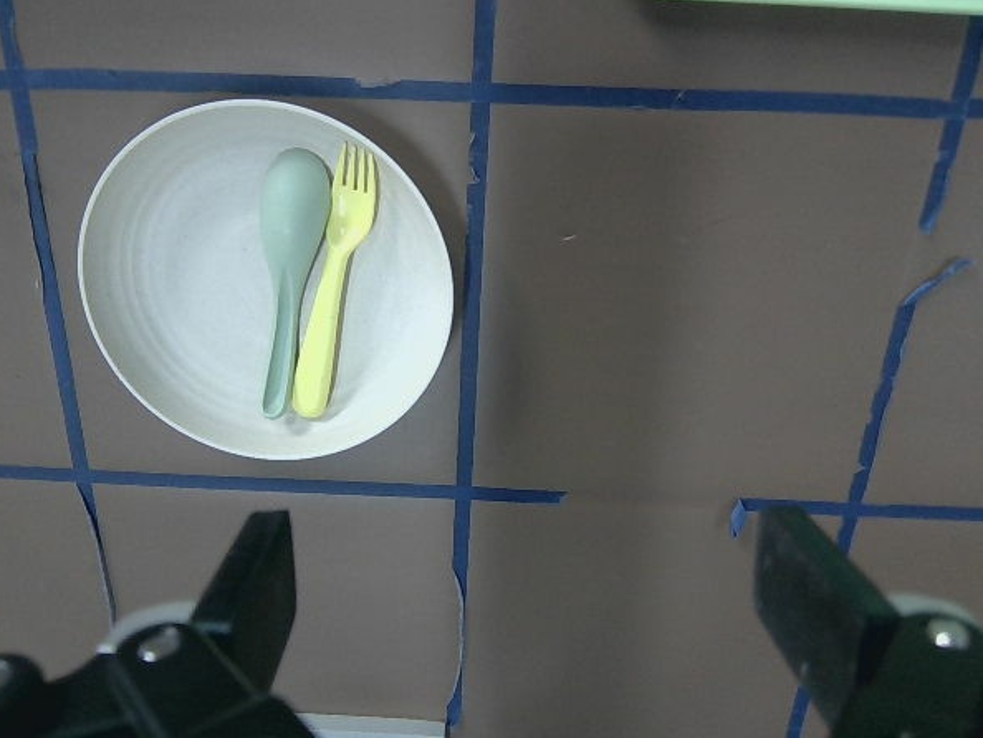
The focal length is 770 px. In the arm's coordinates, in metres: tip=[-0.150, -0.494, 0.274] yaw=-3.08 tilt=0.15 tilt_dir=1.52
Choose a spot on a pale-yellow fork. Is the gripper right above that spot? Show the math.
Pale-yellow fork: pixel (331, 300)
Where the gripper would land: (507, 233)
Gap right in the image ≈ -0.095 m
Gap up in the image ≈ -0.033 m
Image right, in the arm's axes = (cos(yaw), sin(yaw)) = (cos(-3.08), sin(-3.08)) = (-0.998, -0.062)
Image up, in the arm's axes = (-sin(yaw), cos(yaw)) = (0.062, -0.998)
Move = gap right × image right + gap up × image up = -0.095 × (-0.998, -0.062) + (-0.033) × (0.062, -0.998) = (0.093, 0.039) m
New position = tip + move = (-0.150, -0.494) + (0.093, 0.039) = (-0.057, -0.455) m
Distance to move = √(0.093² + 0.039²) = 0.101 m
Lined up (within 0.02 m)? 0.101 ≥ 0.02, so no
